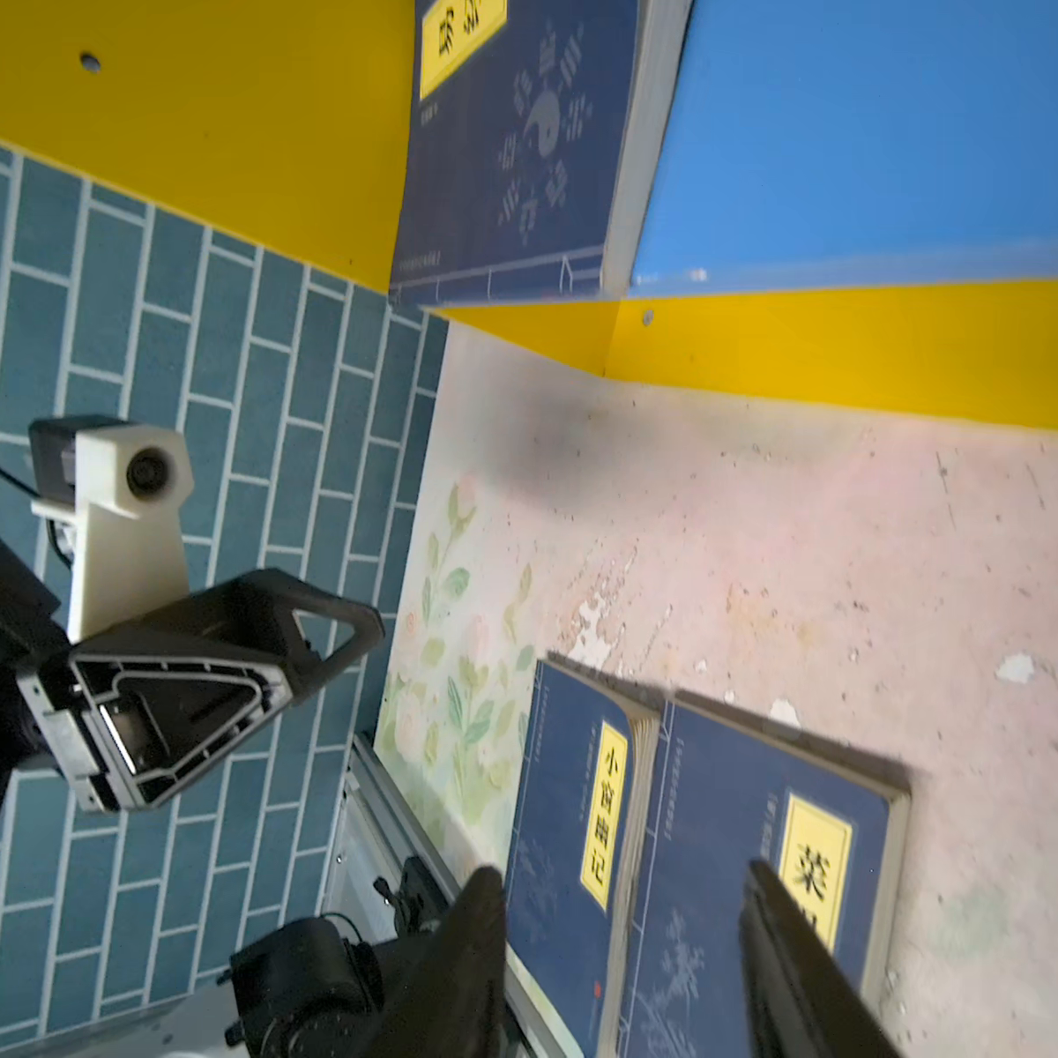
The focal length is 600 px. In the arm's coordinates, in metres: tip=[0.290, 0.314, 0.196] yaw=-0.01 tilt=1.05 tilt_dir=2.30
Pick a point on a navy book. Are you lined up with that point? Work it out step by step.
Navy book: pixel (536, 104)
Going straight down, the gripper lands at: (999, 787)
Error right in the image ~ -0.057 m
Error up in the image ~ 0.206 m
Image right, in the arm's axes = (cos(yaw), sin(yaw)) = (cos(-0.01), sin(-0.01)) = (1.000, -0.010)
Image up, in the arm's axes = (-sin(yaw), cos(yaw)) = (0.010, 1.000)
Move = error right * image right + error up * image up = -0.057 * (1.000, -0.010) + 0.206 * (0.010, 1.000) = (-0.055, 0.207) m
Target = tip + move = (0.290, 0.314) + (-0.055, 0.207) = (0.235, 0.521) m
Distance to move = sqrt((-0.055)**2 + 0.207**2) = 0.214 m
Lined up (within 0.02 m)? 0.214 >= 0.02, so no
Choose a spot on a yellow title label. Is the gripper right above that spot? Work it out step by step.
Yellow title label: pixel (612, 743)
Going straight down, the gripper lands at: (999, 787)
Error right in the image ~ -0.190 m
Error up in the image ~ 0.005 m
Image right, in the arm's axes = (cos(yaw), sin(yaw)) = (cos(-0.01), sin(-0.01)) = (1.000, -0.010)
Image up, in the arm's axes = (-sin(yaw), cos(yaw)) = (0.010, 1.000)
Move = error right * image right + error up * image up = -0.190 * (1.000, -0.010) + 0.005 * (0.010, 1.000) = (-0.190, 0.007) m
Target = tip + move = (0.290, 0.314) + (-0.190, 0.007) = (0.100, 0.321) m
Distance to move = sqrt((-0.190)**2 + 0.007**2) = 0.190 m
Lined up (within 0.02 m)? 0.190 >= 0.02, so no
